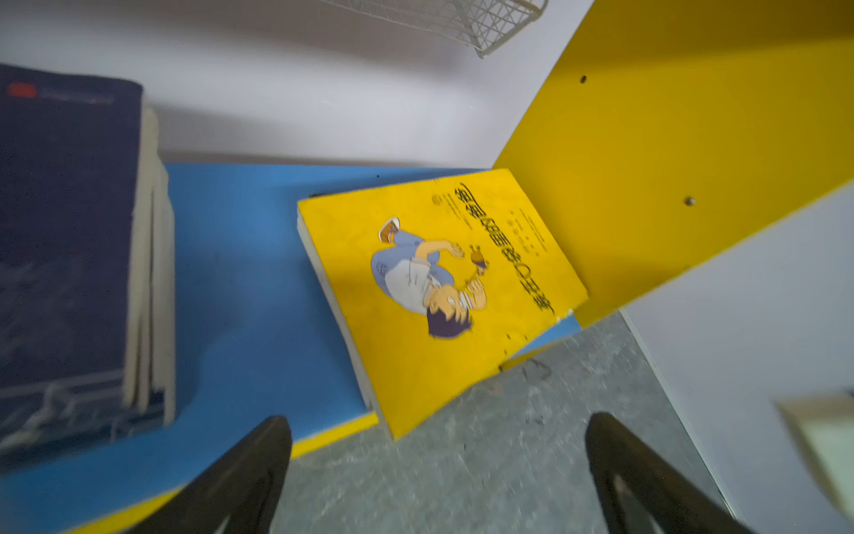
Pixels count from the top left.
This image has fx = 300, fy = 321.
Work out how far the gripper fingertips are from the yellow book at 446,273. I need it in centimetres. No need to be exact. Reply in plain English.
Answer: Straight-line range from the fingertips to the yellow book at 446,273: 14 centimeters.
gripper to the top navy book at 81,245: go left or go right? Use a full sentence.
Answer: The top navy book at 81,245 is positioned to the gripper's left.
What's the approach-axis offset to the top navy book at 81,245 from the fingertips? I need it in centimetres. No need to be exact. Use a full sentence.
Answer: Measured along the approach axis, the fingertips are short of the top navy book at 81,245 by 5 centimeters.
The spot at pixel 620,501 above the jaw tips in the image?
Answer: No.
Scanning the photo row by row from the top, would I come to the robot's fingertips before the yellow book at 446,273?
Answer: No.
